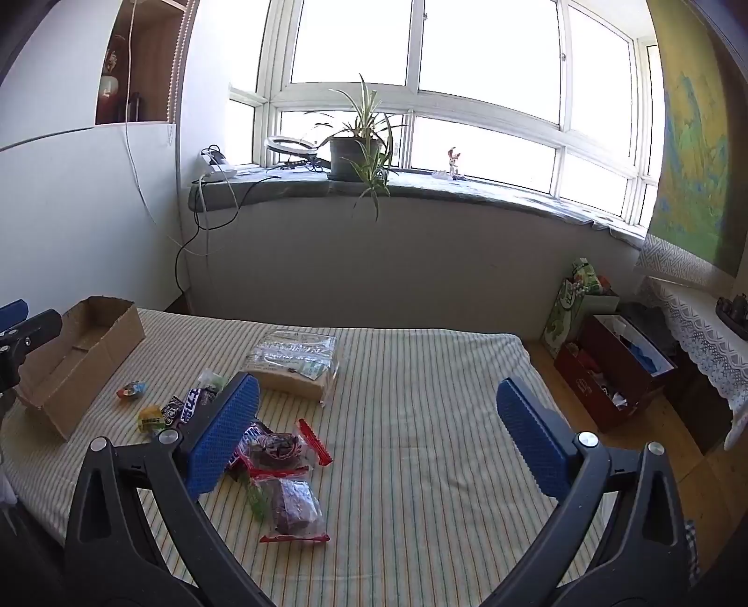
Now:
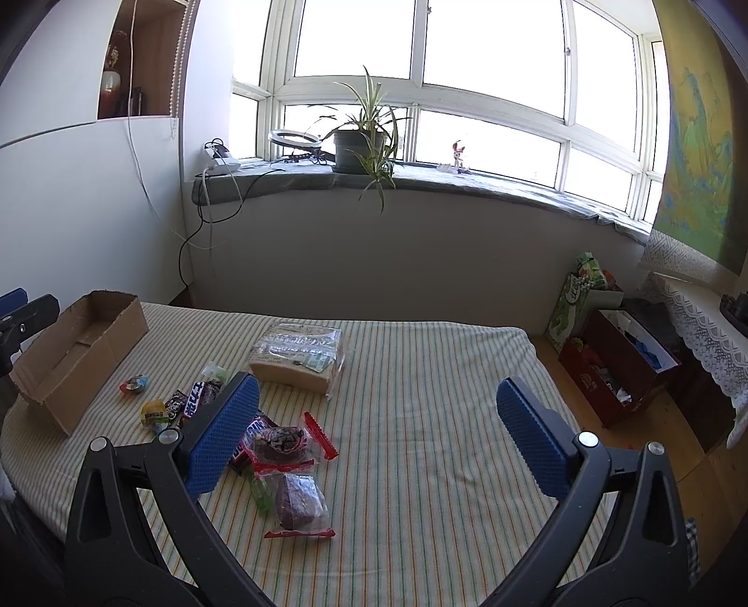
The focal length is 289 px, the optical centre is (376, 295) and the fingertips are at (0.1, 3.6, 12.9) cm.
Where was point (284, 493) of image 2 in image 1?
[279, 498]
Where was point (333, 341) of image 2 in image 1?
[327, 348]
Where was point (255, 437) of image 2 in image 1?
[250, 444]
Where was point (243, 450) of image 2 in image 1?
[239, 456]
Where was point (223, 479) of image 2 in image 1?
[219, 484]
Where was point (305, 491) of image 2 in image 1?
[299, 496]
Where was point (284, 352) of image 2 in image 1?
[280, 360]
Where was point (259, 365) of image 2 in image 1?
[255, 372]
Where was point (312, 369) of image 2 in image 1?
[307, 376]
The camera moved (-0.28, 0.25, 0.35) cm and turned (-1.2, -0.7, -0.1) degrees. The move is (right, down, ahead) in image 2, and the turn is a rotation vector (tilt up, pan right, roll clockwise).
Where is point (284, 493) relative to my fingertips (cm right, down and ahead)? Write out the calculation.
Same point in image 1: (279, 498)
Lens distortion: too large to triangulate
Depth ≈ 17.4 cm
Right of the camera ≈ -7.0 cm
Down from the camera ≈ 15.2 cm
From the fingertips = (right, down, depth) - fingertips = (-7.0, 15.2, 17.4) - (0.1, 3.6, 12.9) = (-7.1, 11.6, 4.5) cm
If I closed now, would that point be between the fingertips? no
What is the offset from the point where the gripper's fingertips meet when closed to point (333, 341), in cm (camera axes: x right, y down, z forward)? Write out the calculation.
Same point in image 1: (327, 348)
Lens distortion: small
Corrected for the turn = (327, 348) rotated by (1.2, 0.7, 0.1) degrees = (331, 342)
Disparity in x = 331 - 333 = -2 px, too small to triangulate
Depth ≈ 33.5 cm
Right of the camera = (x - centre x) * depth / focal length = (333 - 376) * 33.5 / 289 = -5.0 cm
Down from the camera = (y - centre y) * depth / focal length = (341 - 295) * 33.5 / 289 = 5.3 cm
From the fingertips = (right, down, depth) - fingertips = (-5.0, 5.3, 33.5) - (0.1, 3.6, 12.9) = (-5.1, 1.7, 20.6) cm
If I closed now, would that point be between the fingertips? no
